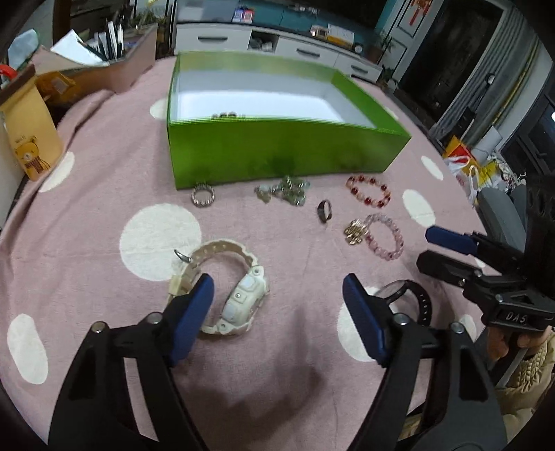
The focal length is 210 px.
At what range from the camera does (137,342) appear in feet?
0.180

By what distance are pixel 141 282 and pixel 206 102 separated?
0.837 feet

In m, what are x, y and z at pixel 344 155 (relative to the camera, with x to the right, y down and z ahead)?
(0.074, -0.071, 0.217)

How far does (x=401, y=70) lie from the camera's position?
191.8 centimetres

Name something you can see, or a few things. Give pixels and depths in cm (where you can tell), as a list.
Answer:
- cream watch (239, 295): 11.0 cm
- small sparkly ring (203, 196)
- green box (277, 152): 18.2 cm
- yellow bear bottle (28, 138)

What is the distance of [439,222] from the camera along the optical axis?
0.270 meters

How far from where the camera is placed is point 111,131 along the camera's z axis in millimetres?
195

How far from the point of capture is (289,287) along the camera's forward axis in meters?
0.161

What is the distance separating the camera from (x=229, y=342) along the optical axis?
0.128m

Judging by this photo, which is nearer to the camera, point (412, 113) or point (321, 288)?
point (321, 288)

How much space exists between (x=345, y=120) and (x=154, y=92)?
0.329 metres

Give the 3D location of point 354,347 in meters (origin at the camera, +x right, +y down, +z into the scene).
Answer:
(0.064, 0.105, 0.145)

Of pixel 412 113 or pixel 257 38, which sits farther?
pixel 412 113

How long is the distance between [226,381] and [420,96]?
10.951 ft

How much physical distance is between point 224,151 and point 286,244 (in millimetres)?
92

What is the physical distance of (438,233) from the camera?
0.547ft

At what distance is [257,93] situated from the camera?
0.308 m

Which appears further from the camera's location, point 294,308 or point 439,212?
point 439,212
